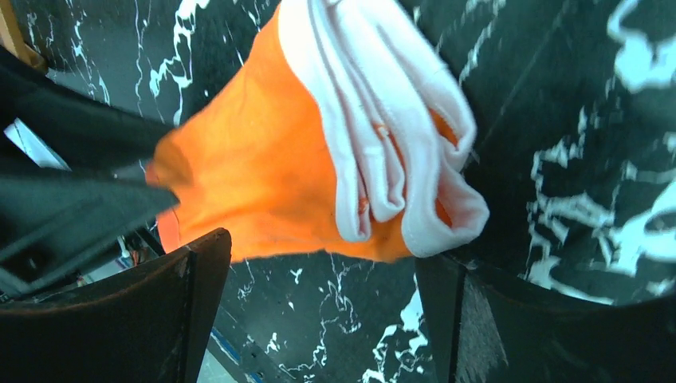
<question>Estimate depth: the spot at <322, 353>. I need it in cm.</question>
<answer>I'd estimate 25.1cm.</answer>
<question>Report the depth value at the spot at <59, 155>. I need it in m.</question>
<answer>Roughly 0.219m.</answer>
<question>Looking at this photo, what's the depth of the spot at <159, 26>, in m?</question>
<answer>Close to 0.203m.</answer>
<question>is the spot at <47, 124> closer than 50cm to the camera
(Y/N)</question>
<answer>Y</answer>
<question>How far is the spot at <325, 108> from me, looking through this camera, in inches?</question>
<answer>It's 4.7in away.</answer>
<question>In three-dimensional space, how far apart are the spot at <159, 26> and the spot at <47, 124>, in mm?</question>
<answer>About 89mm, straight-line.</answer>
